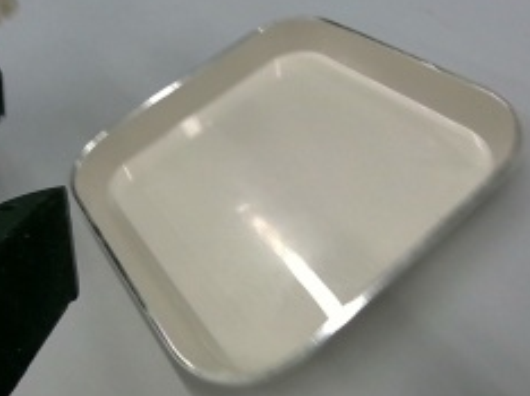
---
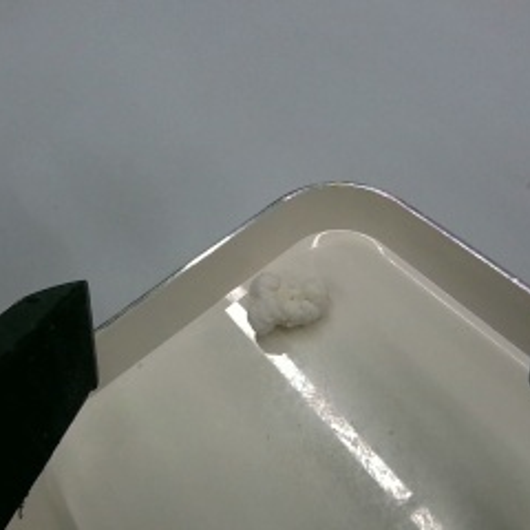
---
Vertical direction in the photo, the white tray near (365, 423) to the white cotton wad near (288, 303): up.
